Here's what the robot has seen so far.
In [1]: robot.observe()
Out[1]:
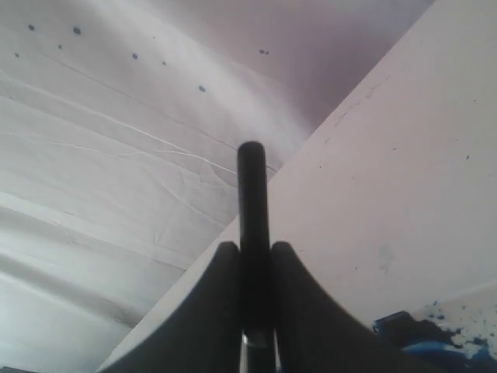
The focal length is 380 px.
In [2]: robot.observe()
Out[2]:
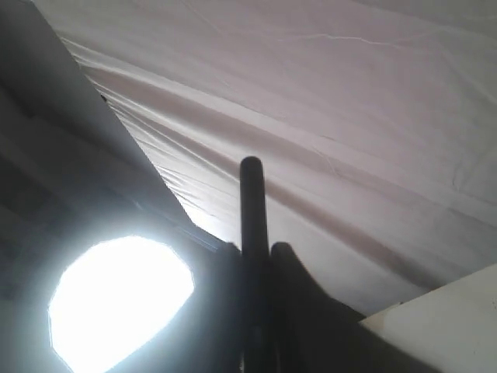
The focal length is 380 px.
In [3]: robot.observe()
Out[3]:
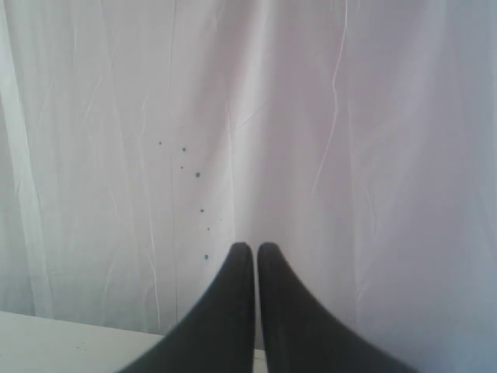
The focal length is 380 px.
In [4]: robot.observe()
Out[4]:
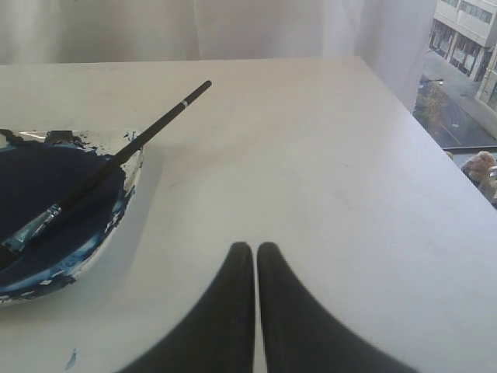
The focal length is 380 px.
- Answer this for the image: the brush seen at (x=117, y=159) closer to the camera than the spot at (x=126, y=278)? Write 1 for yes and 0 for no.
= 0
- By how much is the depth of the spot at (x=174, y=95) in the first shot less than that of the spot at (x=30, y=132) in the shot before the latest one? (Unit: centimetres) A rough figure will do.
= 38
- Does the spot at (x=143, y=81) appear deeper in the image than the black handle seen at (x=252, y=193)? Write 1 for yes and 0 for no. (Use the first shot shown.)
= 1
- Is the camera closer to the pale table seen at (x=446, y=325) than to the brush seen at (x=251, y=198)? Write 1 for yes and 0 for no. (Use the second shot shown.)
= 0
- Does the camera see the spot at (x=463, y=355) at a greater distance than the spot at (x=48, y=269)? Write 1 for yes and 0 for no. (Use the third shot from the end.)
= 0
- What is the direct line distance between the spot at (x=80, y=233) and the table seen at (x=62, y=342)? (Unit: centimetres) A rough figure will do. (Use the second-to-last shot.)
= 26
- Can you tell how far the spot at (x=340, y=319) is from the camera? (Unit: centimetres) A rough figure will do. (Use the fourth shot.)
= 27
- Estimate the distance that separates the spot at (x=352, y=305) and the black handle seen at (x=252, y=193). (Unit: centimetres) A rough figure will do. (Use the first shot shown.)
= 21
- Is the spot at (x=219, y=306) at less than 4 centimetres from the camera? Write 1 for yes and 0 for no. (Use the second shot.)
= 0
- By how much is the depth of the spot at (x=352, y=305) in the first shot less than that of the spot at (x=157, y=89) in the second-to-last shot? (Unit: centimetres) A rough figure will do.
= 56
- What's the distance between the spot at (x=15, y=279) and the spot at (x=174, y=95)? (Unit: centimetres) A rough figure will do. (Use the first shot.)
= 89
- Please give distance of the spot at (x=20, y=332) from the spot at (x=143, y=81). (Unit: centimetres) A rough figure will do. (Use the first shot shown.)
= 135
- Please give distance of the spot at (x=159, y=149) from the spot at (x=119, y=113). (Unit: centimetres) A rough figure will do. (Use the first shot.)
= 9
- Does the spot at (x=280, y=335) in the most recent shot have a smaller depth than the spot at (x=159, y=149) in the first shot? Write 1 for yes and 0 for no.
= 1
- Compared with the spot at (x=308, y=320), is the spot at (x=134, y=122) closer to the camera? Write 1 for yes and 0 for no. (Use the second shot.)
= 0
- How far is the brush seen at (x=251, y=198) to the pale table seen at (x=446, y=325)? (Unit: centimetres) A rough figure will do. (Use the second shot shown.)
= 52
